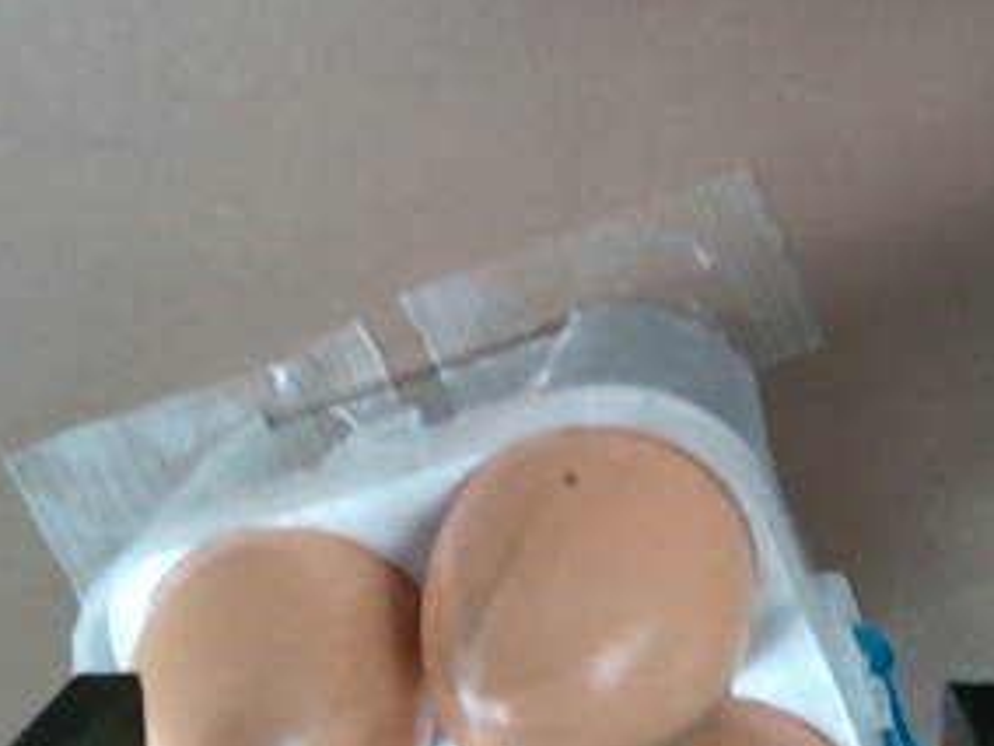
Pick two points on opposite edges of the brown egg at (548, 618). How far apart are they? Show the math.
True span ≈ 4.0 cm
Edges: (425, 618), (747, 618)
Apparent span = 747 - 425 = 322 px
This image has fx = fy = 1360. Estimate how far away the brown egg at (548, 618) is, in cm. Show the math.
Depth = focal length × true span / apparent span = 1360 × 4.0 / 322 = 16.9 cm
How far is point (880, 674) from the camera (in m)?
0.197
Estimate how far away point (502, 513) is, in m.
0.164
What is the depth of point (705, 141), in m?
0.194
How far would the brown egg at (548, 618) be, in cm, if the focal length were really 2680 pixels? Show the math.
Depth = focal length × true span / apparent span = 2680 × 4.0 / 322 = 33.3 cm
